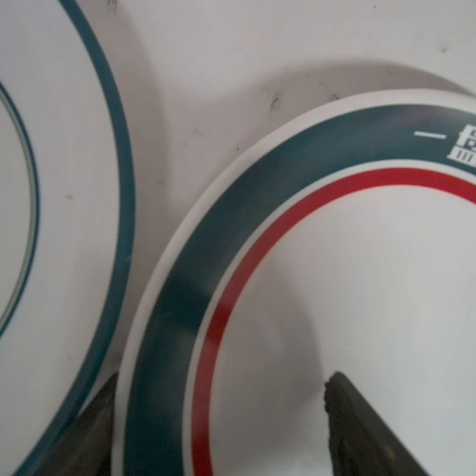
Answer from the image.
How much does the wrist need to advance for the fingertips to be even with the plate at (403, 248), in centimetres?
Approx. 2.8cm.
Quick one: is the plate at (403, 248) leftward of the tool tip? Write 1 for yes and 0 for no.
0
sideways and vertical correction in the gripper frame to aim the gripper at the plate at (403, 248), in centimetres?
Right by 5.9cm, then up by 2.7cm.
